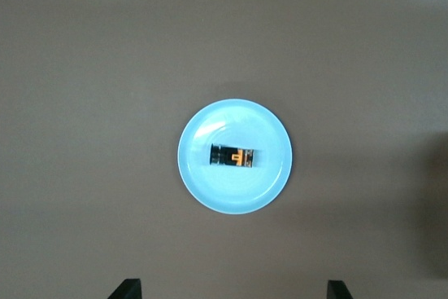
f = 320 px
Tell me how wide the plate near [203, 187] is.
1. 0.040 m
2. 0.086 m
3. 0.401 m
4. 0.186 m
4
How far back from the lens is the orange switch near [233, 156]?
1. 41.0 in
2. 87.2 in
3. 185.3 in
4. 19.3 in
4
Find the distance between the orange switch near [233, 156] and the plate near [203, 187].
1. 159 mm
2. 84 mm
2
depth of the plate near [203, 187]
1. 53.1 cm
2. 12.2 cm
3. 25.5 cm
1
